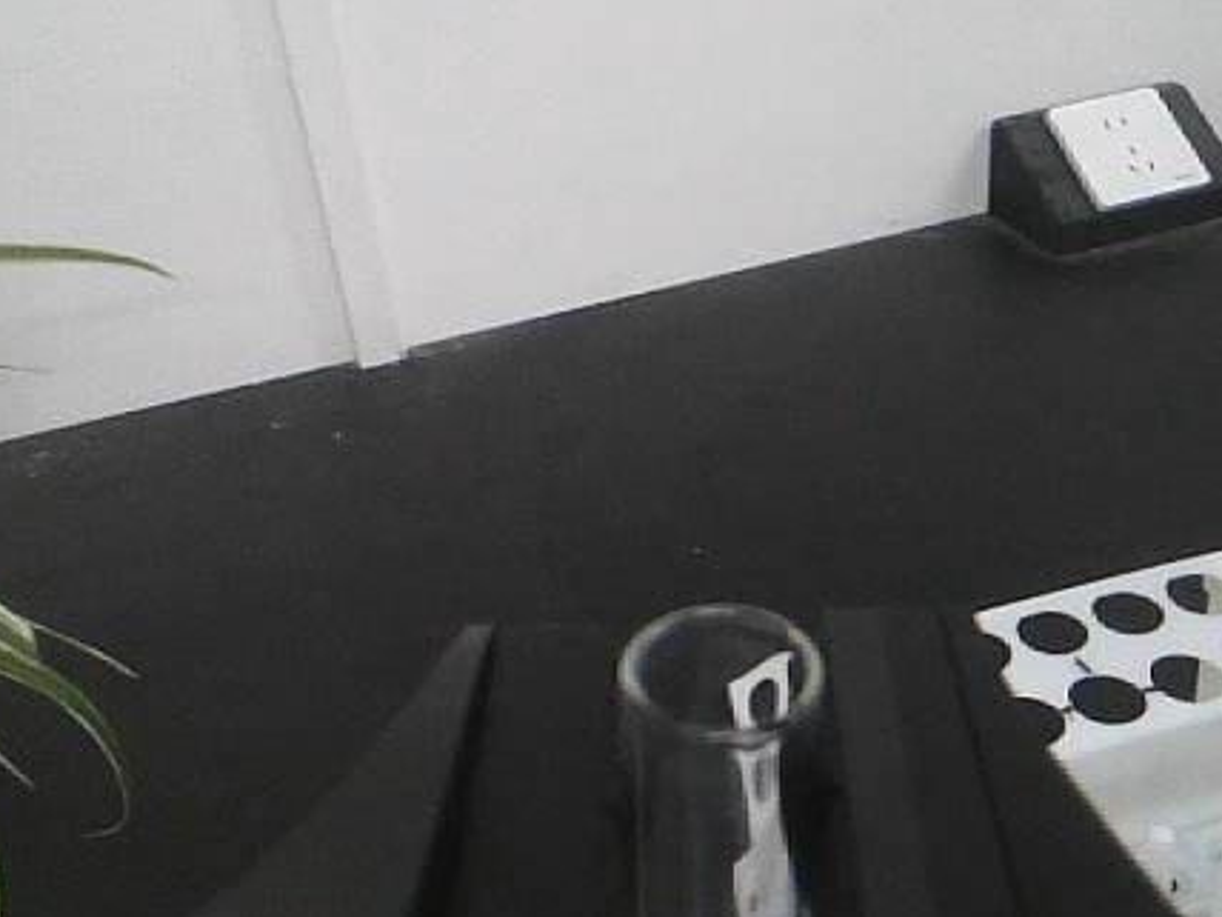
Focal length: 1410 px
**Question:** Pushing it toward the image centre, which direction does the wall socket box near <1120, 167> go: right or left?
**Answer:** left

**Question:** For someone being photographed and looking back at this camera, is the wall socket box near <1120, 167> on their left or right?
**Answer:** left

